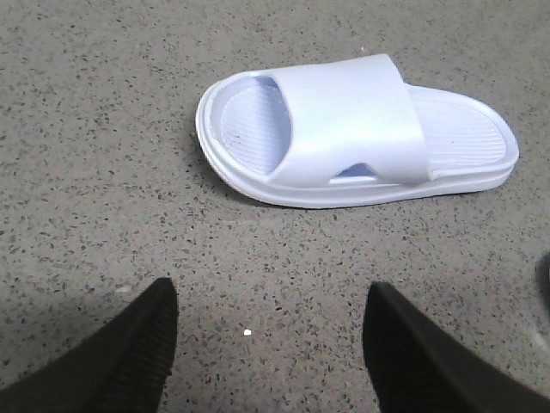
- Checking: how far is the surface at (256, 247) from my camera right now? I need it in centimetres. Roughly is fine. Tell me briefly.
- Approximately 24 cm.
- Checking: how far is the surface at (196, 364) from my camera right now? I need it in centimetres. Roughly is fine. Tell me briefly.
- Approximately 20 cm.
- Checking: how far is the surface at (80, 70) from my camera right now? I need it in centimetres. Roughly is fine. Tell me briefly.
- Approximately 26 cm.
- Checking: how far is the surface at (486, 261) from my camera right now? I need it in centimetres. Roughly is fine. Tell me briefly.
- Approximately 29 cm.
